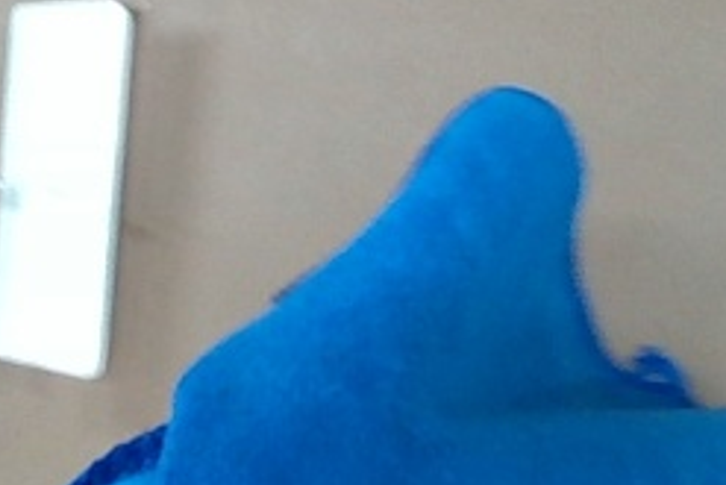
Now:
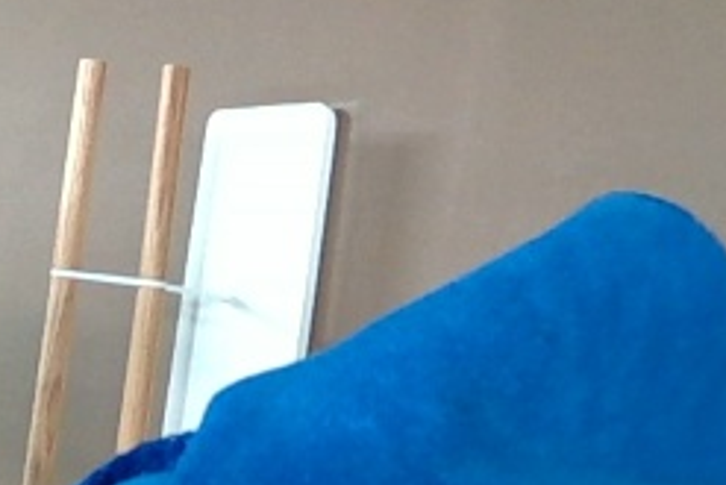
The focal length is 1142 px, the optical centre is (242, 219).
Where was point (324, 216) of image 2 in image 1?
[123, 108]
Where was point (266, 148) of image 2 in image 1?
[67, 43]
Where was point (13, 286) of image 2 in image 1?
out of view
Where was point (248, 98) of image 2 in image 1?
out of view
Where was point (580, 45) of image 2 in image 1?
out of view
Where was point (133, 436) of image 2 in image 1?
out of view
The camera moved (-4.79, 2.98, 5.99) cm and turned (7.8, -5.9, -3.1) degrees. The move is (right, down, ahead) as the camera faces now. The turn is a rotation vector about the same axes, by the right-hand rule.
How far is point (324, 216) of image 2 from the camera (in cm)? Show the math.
Match in image 1: (123, 108)
Lens distortion: small
Without the rotation = (123, 108) rotated by (-7.8, 5.9, 3.1) degrees = (243, 261)
Shift in x = 243 - 324 = -81 px
Pixels from centre = 243 - 242 = 1 px
Depth = (focal length * move right - pixels from centre * move ahead) / shift = (1142 * (-4.79) - 1 * 5.99) / (-81) = (-5470.18 - 5.99) / (-81) = -5476.17 / (-81) = 67.6 cm
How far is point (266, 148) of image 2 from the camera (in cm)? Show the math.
Match in image 1: (67, 43)
Lens distortion: small
Without the rotation = (67, 43) rotated by (-7.8, 5.9, 3.1) degrees = (193, 195)
Shift in x = 193 - 266 = -73 px
Pixels from centre = 193 - 242 = -49 px
Depth = (focal length * move right - pixels from centre * move ahead) / shift = (1142 * (-4.79) - (-49) * 5.99) / (-73) = (-5470.18 - (-293.51)) / (-73) = -5176.67 / (-73) = 70.9 cm
